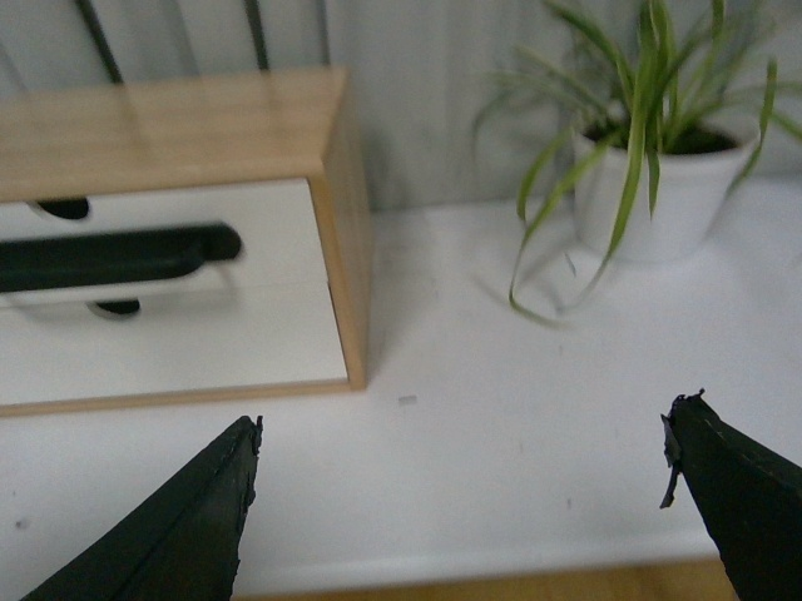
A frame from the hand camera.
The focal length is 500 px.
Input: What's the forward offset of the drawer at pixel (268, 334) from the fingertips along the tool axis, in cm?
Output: Around 24.9 cm
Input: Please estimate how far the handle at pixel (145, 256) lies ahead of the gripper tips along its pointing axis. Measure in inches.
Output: Around 8.3 in
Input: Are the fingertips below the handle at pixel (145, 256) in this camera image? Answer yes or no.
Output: Yes
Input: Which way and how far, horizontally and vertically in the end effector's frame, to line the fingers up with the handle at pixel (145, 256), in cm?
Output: 17.0 cm to the left; 6.0 cm down
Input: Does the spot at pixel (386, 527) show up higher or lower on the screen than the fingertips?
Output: Lower
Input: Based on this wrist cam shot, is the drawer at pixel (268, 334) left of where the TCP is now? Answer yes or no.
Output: Yes
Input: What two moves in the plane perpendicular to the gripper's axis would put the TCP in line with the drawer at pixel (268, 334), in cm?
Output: 11.2 cm to the left; 14.4 cm down
